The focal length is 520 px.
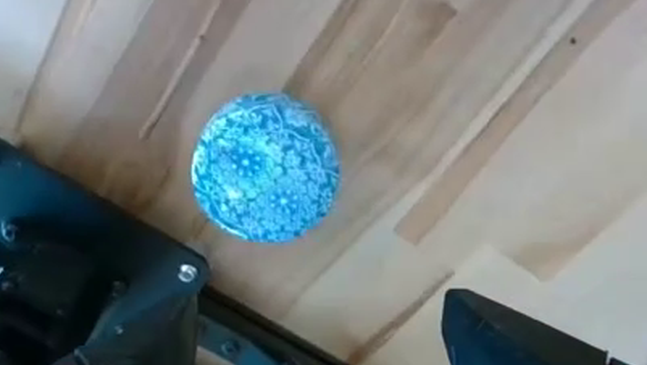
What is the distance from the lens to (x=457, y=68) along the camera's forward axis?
0.259 metres

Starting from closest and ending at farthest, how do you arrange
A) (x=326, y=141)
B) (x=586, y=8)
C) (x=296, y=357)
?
(x=326, y=141) < (x=586, y=8) < (x=296, y=357)

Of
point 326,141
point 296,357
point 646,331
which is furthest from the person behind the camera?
point 646,331

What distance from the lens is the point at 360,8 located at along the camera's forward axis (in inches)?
9.66

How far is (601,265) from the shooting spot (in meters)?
0.308

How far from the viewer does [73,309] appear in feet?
0.718

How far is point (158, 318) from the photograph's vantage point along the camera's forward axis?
0.277ft

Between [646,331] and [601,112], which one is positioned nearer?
[601,112]

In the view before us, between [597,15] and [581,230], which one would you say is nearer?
[597,15]

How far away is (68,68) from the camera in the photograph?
0.802ft

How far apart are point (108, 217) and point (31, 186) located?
0.128 feet

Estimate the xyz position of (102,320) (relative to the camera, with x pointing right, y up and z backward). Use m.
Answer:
(-0.114, -0.071, -0.254)

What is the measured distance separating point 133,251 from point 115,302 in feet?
0.101

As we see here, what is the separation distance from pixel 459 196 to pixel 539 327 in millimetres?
203

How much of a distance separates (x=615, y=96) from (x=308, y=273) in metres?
0.177

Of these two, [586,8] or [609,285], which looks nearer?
[586,8]

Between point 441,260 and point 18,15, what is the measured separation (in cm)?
24.8

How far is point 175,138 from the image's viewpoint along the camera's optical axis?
26.1cm

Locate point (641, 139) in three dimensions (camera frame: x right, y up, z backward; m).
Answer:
(0.158, 0.020, -0.279)

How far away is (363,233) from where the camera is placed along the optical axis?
29.0cm

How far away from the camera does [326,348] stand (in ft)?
1.041

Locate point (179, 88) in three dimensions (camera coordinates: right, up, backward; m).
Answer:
(-0.070, 0.045, -0.252)

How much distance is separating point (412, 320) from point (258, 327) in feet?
0.304
